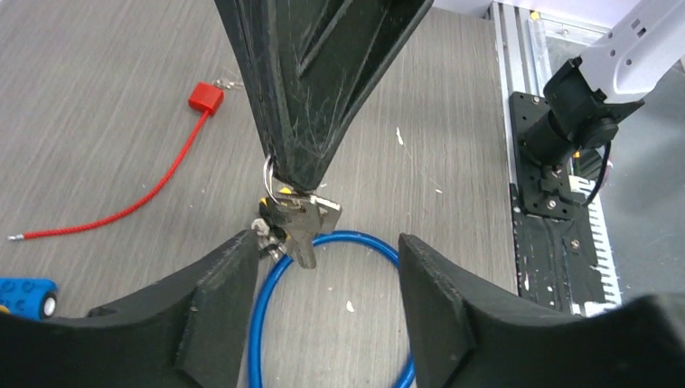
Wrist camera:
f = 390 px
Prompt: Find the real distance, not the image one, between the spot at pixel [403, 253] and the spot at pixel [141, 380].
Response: ~9.1cm

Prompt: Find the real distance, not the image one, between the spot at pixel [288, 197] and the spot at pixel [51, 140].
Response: ~43.7cm

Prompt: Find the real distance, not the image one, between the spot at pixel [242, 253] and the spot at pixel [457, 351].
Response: ~7.2cm

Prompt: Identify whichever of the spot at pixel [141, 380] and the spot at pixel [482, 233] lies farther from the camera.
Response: the spot at pixel [482, 233]

